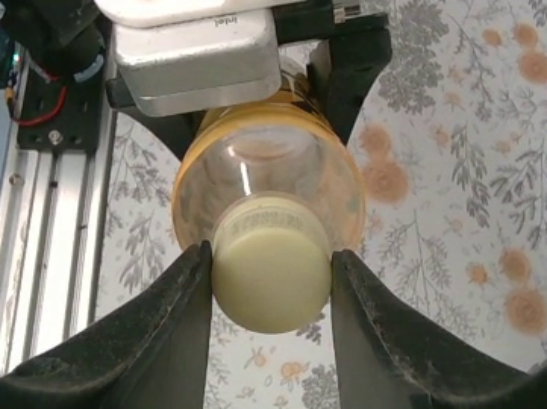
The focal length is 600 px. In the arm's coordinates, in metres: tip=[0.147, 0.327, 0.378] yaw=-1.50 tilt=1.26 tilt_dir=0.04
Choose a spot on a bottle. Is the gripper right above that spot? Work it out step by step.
Bottle: pixel (247, 164)
Where the gripper would land: (271, 260)
Gap right in the picture ≈ -0.006 m
Gap up in the picture ≈ 0.032 m
Picture right, in the arm's axes = (cos(yaw), sin(yaw)) = (cos(-1.50), sin(-1.50)) = (0.071, -0.997)
Picture up, in the arm's axes = (-sin(yaw), cos(yaw)) = (0.997, 0.071)
Move = gap right · picture right + gap up · picture up = -0.006 · (0.071, -0.997) + 0.032 · (0.997, 0.071) = (0.031, 0.008) m
Target = tip + move = (0.147, 0.327) + (0.031, 0.008) = (0.178, 0.335) m
Distance to move = √(0.031² + 0.008²) = 0.032 m
Lined up (within 0.02 m)? 0.032 ≥ 0.02, so no
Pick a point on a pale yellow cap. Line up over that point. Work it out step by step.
Pale yellow cap: pixel (271, 279)
Where the gripper would land: (271, 260)
Gap right in the picture ≈ 0.000 m
Gap up in the picture ≈ -0.006 m
Picture right, in the arm's axes = (cos(yaw), sin(yaw)) = (cos(-1.50), sin(-1.50)) = (0.071, -0.997)
Picture up, in the arm's axes = (-sin(yaw), cos(yaw)) = (0.997, 0.071)
Move = gap right · picture right + gap up · picture up = 0.000 · (0.071, -0.997) + (-0.006) · (0.997, 0.071) = (-0.006, 0.000) m
Target = tip + move = (0.147, 0.327) + (-0.006, 0.000) = (0.141, 0.327) m
Distance to move = √((-0.006)² + 0.000²) = 0.006 m
Lined up before the move (within 0.02 m)? 0.006 < 0.02, so yes
